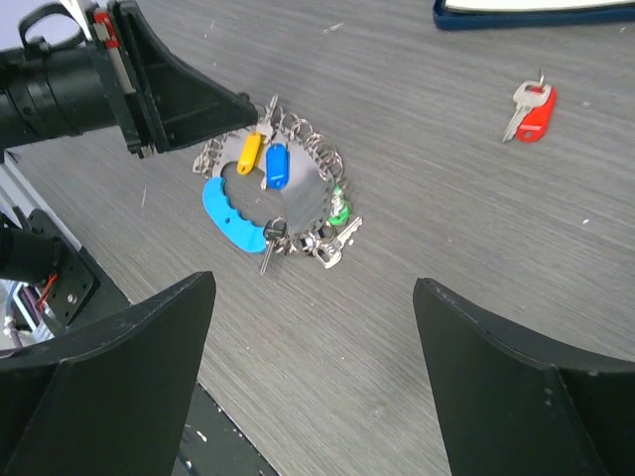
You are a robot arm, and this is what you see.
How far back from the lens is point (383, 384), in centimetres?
The range from the camera to point (383, 384) is 29.4 centimetres.
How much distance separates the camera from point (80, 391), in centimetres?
From the lens, point (80, 391) is about 6.8 centimetres away.
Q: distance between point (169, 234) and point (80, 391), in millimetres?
The segment joining point (169, 234) and point (80, 391) has a length of 388 millimetres.
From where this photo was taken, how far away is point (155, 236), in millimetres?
In camera coordinates, point (155, 236) has a depth of 442 millimetres.
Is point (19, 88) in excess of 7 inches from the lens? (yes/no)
Yes
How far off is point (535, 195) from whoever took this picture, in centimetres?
Looking through the camera, point (535, 195) is about 28.3 centimetres away.
